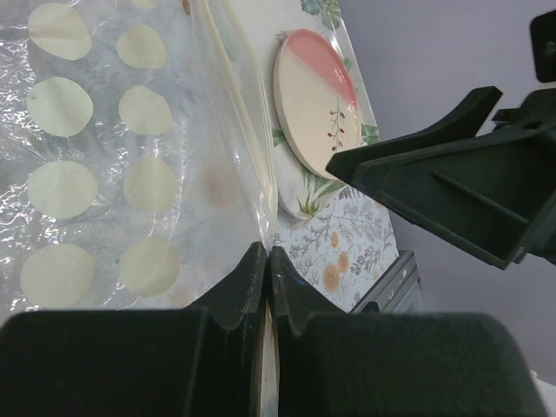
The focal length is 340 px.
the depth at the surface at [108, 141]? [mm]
270 millimeters
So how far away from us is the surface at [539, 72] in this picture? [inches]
8.1 inches
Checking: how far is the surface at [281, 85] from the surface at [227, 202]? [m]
0.166 meters
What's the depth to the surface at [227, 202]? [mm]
354 millimeters
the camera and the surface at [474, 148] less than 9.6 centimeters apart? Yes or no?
no
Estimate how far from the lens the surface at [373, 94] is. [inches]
24.7 inches
